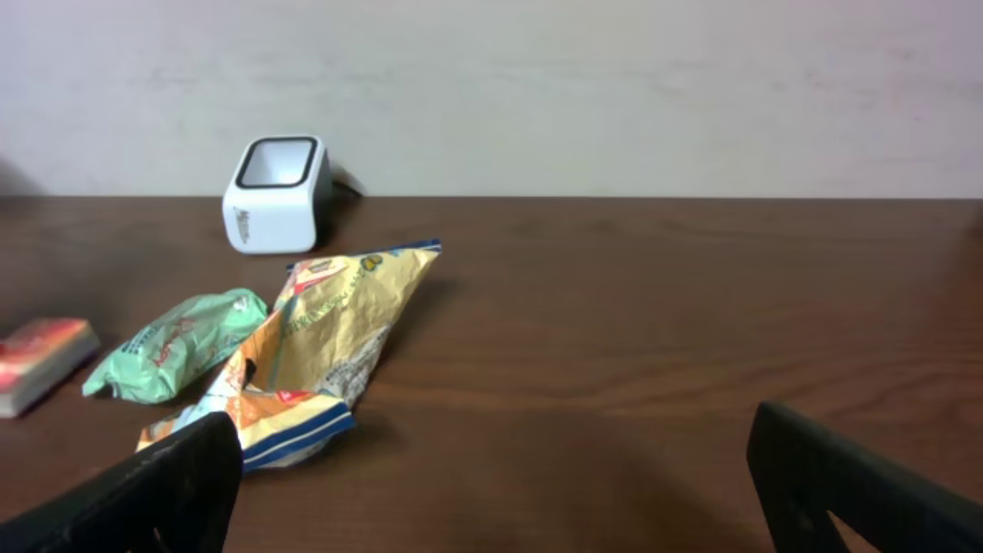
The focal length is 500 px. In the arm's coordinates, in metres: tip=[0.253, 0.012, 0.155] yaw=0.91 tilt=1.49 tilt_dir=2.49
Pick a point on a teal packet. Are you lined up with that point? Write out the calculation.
Teal packet: at (177, 341)
Where the gripper would land if lowered straight down: below the image
Offset right in the image: about -0.212 m
Offset up in the image: about 0.198 m
Image right, in the arm's axes = (cos(yaw), sin(yaw)) = (cos(0.91), sin(0.91)) = (0.614, 0.790)
Image up, in the arm's axes = (-sin(yaw), cos(yaw)) = (-0.790, 0.614)
Move = offset right * image right + offset up * image up = -0.212 * (0.614, 0.790) + 0.198 * (-0.790, 0.614) = (-0.287, -0.046) m
New position = tip + move = (0.253, 0.012) + (-0.287, -0.046) = (-0.034, -0.034) m
Length of the move = sqrt((-0.287)^2 + (-0.046)^2) = 0.291 m
Lined up (within 0.02 m)? 0.291 >= 0.02, so no
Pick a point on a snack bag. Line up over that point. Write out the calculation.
Snack bag: at (330, 346)
Where the gripper would land if lowered straight down: below the image
Offset right in the image: about -0.112 m
Offset up in the image: about 0.203 m
Image right, in the arm's axes = (cos(yaw), sin(yaw)) = (cos(0.91), sin(0.91)) = (0.614, 0.790)
Image up, in the arm's axes = (-sin(yaw), cos(yaw)) = (-0.790, 0.614)
Move = offset right * image right + offset up * image up = -0.112 * (0.614, 0.790) + 0.203 * (-0.790, 0.614) = (-0.229, 0.036) m
New position = tip + move = (0.253, 0.012) + (-0.229, 0.036) = (0.024, 0.048) m
Length of the move = sqrt((-0.229)^2 + 0.036^2) = 0.232 m
Already lined up (within 0.02 m)? 0.232 >= 0.02, so no
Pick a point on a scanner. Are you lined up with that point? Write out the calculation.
Scanner: at (278, 191)
Where the gripper would land if lowered straight down: below the image
Offset right in the image: about -0.205 m
Offset up in the image: about 0.386 m
Image right, in the arm's axes = (cos(yaw), sin(yaw)) = (cos(0.91), sin(0.91)) = (0.614, 0.790)
Image up, in the arm's axes = (-sin(yaw), cos(yaw)) = (-0.790, 0.614)
Move = offset right * image right + offset up * image up = -0.205 * (0.614, 0.790) + 0.386 * (-0.790, 0.614) = (-0.431, 0.075) m
New position = tip + move = (0.253, 0.012) + (-0.431, 0.075) = (-0.178, 0.087) m
Length of the move = sqrt((-0.431)^2 + 0.075^2) = 0.437 m
Lined up (within 0.02 m)? 0.437 >= 0.02, so no
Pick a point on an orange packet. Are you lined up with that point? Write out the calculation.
Orange packet: at (45, 361)
Where the gripper would land if lowered straight down: below the image
Offset right in the image: about -0.297 m
Offset up in the image: about 0.187 m
Image right, in the arm's axes = (cos(yaw), sin(yaw)) = (cos(0.91), sin(0.91)) = (0.614, 0.790)
Image up, in the arm's axes = (-sin(yaw), cos(yaw)) = (-0.790, 0.614)
Move = offset right * image right + offset up * image up = -0.297 * (0.614, 0.790) + 0.187 * (-0.790, 0.614) = (-0.330, -0.120) m
New position = tip + move = (0.253, 0.012) + (-0.330, -0.120) = (-0.077, -0.108) m
Length of the move = sqrt((-0.330)^2 + (-0.120)^2) = 0.351 m
Lined up (within 0.02 m)? 0.351 >= 0.02, so no
